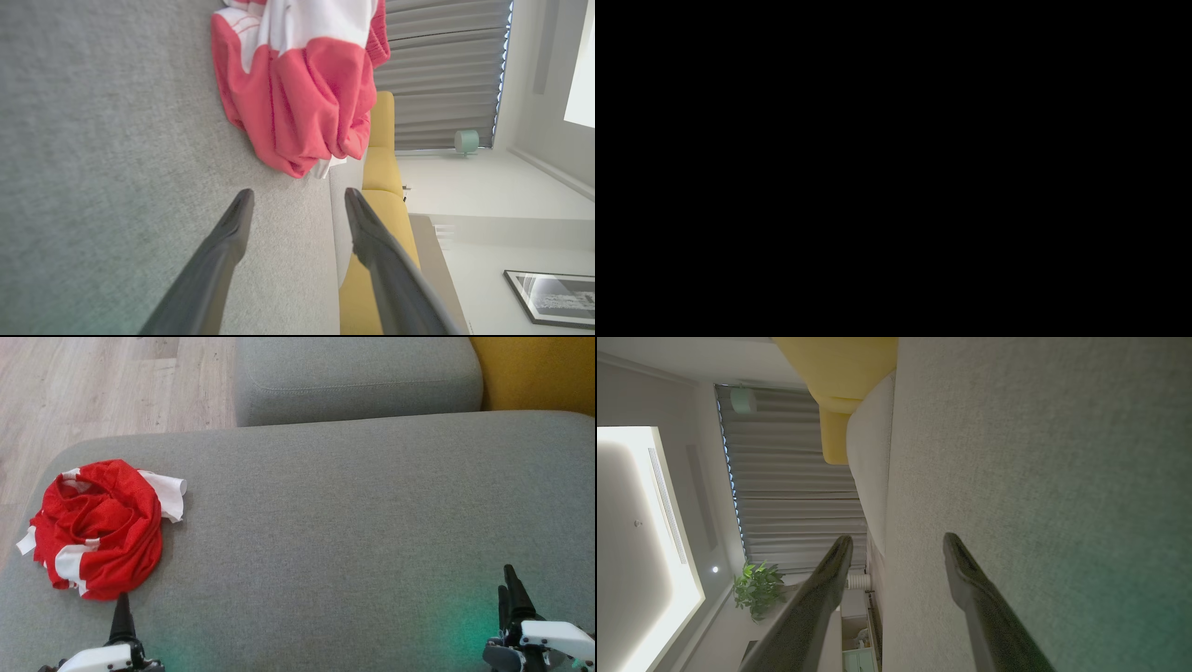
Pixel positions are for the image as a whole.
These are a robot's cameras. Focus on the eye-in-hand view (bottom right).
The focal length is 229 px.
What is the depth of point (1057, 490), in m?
0.095
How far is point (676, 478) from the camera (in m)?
2.710
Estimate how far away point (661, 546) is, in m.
2.415
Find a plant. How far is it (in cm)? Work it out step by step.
Location: (756, 588)
Edges: (742, 608), (776, 566)
Size in pixels = sqrt((776 - 742)**2 + (608 - 566)**2) = 54 px
Physical size ~ 74.5 cm
Depth = focal length * physical size / size in pixels = 229 * 74.5 / 54 = 315.9 cm
